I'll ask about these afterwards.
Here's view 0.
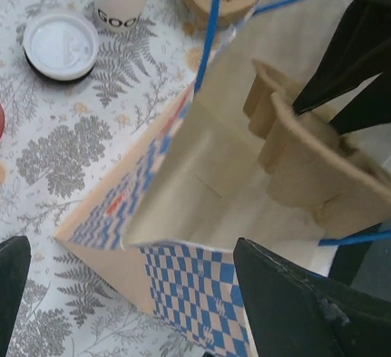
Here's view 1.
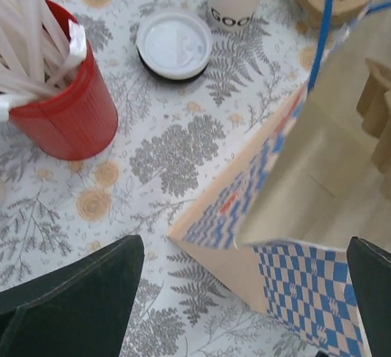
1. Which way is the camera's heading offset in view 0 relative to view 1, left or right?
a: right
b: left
a: right
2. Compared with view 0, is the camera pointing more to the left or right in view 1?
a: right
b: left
b: left
